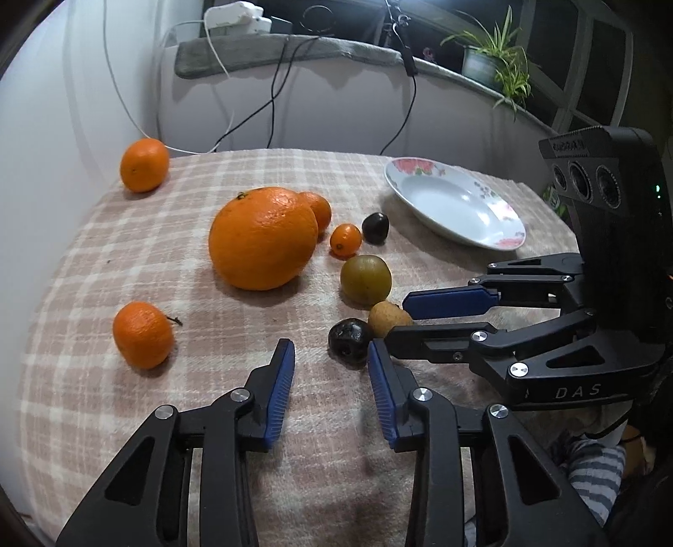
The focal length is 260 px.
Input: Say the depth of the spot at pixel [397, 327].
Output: 12.8 cm
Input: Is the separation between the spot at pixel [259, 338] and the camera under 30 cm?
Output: yes
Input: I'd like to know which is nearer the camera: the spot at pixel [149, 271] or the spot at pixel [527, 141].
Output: the spot at pixel [149, 271]
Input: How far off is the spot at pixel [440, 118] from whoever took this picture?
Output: 48.7 cm
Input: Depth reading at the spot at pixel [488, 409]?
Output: 6.5 cm
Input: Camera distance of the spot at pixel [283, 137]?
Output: 47.5 cm
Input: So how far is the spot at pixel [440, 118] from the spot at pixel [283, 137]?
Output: 36.7 cm
